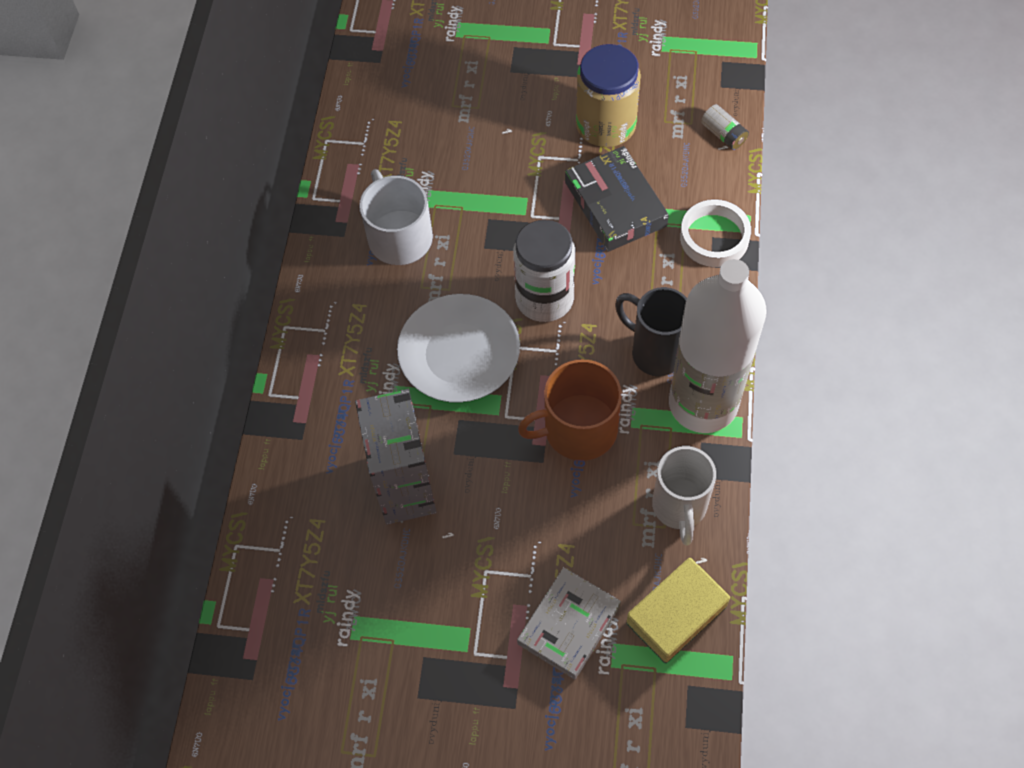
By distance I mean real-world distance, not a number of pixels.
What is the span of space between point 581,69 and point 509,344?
0.385 m

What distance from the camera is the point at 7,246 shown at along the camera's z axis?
2.611 meters

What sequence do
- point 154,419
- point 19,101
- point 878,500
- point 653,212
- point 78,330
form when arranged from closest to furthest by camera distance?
1. point 154,419
2. point 653,212
3. point 878,500
4. point 78,330
5. point 19,101

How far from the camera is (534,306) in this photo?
1647 mm

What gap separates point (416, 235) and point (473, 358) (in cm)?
18.1

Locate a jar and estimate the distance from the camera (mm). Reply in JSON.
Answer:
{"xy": [607, 95], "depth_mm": 1711}

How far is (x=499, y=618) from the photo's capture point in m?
1.507

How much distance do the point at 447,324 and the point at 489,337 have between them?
2.31 inches

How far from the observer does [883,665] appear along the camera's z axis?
7.143 ft

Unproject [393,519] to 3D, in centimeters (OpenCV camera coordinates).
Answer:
(-14.3, 16.4, 155.4)

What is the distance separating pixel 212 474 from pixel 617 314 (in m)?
0.559

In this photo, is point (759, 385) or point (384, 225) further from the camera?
point (759, 385)

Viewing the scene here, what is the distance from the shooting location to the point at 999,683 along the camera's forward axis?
2158 mm

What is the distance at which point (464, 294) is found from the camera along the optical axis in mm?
1682

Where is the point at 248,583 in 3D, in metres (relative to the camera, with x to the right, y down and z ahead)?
(-0.314, 0.238, 1.536)

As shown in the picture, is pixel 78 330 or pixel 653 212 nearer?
pixel 653 212

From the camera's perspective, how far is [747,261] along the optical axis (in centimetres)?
171.8

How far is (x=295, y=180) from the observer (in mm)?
1936
